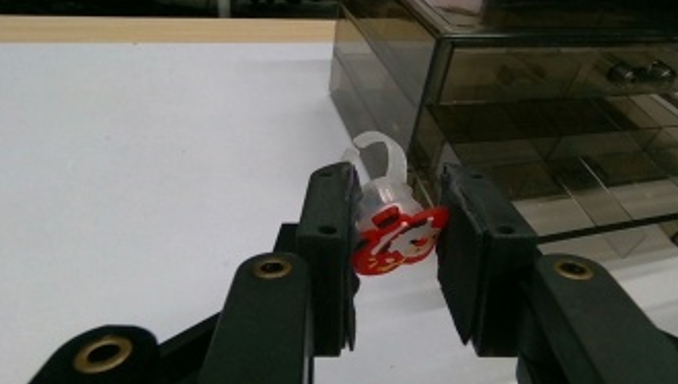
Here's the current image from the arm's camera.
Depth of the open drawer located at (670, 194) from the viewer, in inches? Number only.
11.0

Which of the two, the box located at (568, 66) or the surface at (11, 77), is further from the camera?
surface at (11, 77)

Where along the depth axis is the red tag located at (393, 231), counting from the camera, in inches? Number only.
3.6

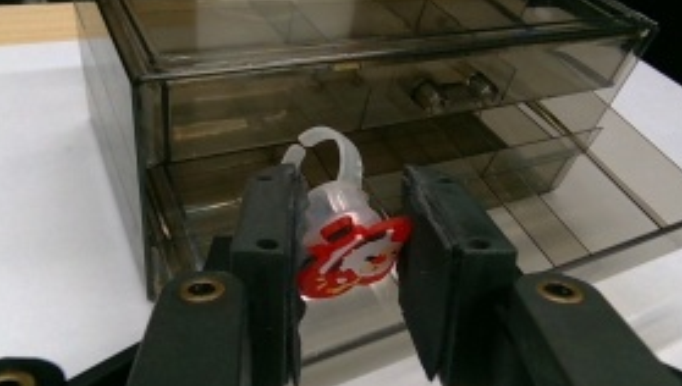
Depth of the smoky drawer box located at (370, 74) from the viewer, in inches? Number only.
7.2

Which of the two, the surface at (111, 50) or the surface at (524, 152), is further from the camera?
surface at (524, 152)

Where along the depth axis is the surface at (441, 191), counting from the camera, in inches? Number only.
3.8

